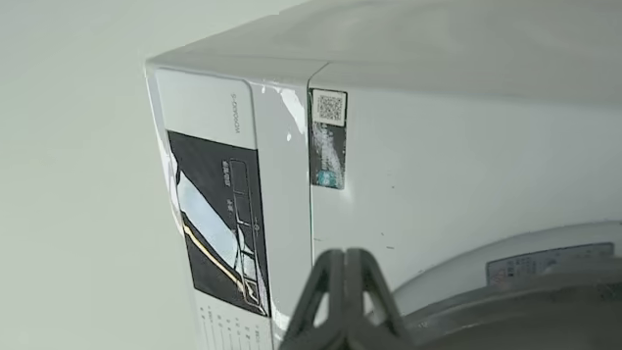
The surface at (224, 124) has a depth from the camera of 36 cm.
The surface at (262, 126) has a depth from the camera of 35 cm.
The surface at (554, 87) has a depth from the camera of 29 cm.
